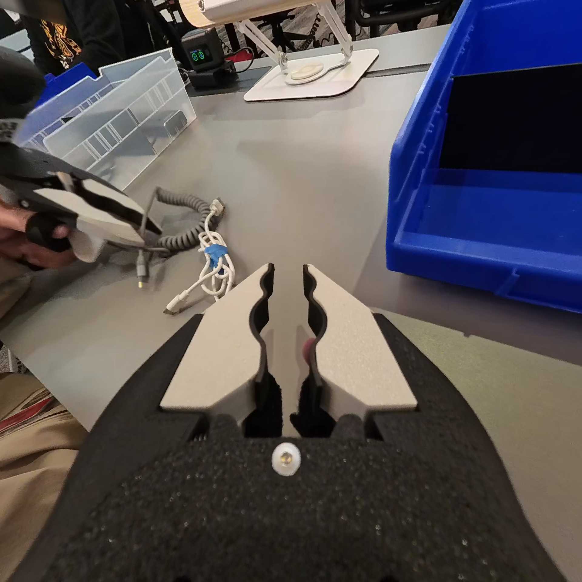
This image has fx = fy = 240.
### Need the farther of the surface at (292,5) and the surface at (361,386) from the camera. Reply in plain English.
Of the surface at (292,5) and the surface at (361,386), the camera is farther from the surface at (292,5).

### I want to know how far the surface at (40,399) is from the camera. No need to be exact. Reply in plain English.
The surface at (40,399) appears at a camera distance of 27 centimetres.

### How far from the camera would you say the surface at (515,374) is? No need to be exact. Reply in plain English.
The picture puts the surface at (515,374) at a depth of 14 centimetres.

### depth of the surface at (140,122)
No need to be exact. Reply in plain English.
Along the camera's viewing axis, the surface at (140,122) is 40 centimetres out.

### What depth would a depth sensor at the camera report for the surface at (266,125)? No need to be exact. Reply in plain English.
The surface at (266,125) appears at a camera distance of 40 centimetres.

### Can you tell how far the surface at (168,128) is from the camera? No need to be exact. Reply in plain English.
The picture puts the surface at (168,128) at a depth of 45 centimetres.

